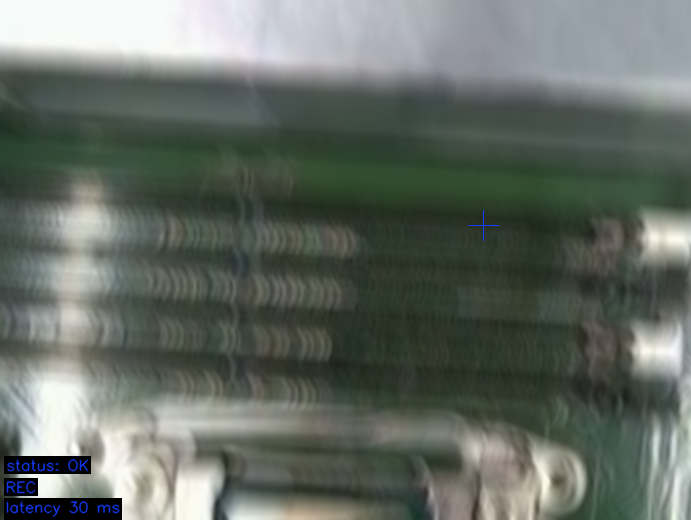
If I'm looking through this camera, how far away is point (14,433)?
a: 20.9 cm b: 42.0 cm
a
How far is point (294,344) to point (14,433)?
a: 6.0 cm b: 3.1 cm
a
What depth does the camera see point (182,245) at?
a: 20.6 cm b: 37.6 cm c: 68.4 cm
a
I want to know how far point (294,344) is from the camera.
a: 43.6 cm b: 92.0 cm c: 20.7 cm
c
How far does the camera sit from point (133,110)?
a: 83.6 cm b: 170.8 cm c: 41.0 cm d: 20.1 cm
d
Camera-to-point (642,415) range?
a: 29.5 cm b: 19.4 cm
b
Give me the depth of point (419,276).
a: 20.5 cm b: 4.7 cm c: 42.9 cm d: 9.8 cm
a
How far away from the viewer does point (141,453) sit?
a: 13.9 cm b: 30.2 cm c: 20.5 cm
c
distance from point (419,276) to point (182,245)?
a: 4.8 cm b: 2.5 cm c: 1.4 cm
a
